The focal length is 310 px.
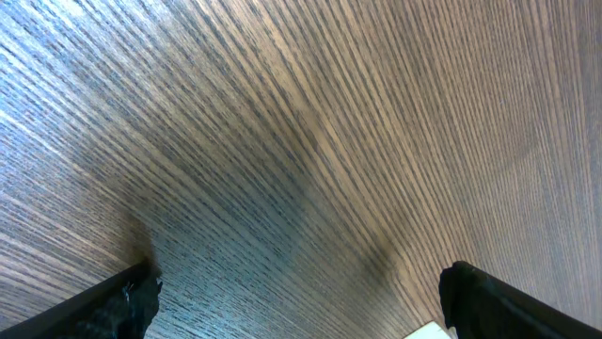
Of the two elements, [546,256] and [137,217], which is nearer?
[137,217]

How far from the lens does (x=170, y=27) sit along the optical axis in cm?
7.6

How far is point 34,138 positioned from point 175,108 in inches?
1.32

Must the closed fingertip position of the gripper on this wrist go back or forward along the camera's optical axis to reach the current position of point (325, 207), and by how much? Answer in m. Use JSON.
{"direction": "forward", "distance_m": 0.020}

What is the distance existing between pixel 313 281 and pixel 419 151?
0.069 m

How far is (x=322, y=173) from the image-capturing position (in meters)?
0.109

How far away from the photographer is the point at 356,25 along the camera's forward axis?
0.308 ft

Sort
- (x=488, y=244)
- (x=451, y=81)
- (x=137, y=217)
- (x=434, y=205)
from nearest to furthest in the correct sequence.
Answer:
(x=137, y=217) < (x=451, y=81) < (x=434, y=205) < (x=488, y=244)

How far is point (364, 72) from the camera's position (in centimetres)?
10.1

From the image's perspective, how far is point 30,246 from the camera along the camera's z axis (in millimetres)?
82

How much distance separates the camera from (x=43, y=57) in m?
0.069

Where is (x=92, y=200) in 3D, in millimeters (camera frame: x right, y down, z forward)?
(-58, 8, 84)

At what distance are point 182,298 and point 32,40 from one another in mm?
85

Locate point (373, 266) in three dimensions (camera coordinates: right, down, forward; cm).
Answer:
(3.2, 4.3, 13.7)

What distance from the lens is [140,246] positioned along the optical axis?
0.307ft

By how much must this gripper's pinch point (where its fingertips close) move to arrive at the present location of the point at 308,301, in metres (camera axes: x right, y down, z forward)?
(0.003, 0.022, 0.035)

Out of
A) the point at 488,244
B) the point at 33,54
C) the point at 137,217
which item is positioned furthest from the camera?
the point at 488,244

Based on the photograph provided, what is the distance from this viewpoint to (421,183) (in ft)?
0.425

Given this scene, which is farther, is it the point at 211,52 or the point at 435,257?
the point at 435,257

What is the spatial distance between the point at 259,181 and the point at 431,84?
7.2cm

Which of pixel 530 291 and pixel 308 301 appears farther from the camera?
pixel 530 291

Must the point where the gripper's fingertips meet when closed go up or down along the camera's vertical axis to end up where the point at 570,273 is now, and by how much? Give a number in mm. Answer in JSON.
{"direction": "down", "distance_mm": 43}

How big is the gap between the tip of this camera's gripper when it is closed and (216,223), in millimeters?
32

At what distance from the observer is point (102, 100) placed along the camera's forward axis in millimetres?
76

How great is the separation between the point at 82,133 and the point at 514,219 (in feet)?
0.655

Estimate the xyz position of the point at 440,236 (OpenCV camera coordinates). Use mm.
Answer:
(67, 32, 148)
